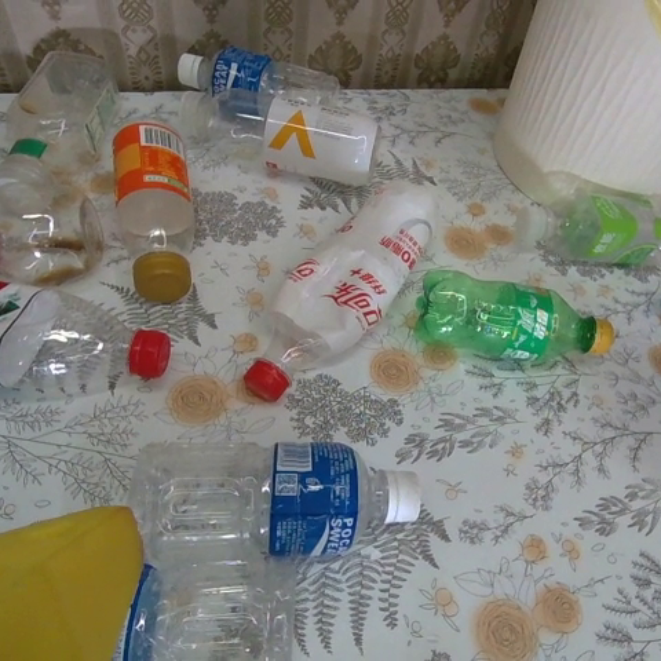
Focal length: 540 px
Prompt: After img = np.flipud(img), which side of the green bottle at <495, 314> is the blue-labelled bottle at <281, 499> on, right or left?
Response: Left

Prompt: Is 'go right' good advice for getting the gripper to the green bottle at <495, 314>, judging by the camera view?
Response: Yes

Prompt: To tap the blue-labelled bottle at <281, 499> on the edge nearest to the gripper, which edge should the gripper aim for, right or left as seen by the camera?
Response: Right

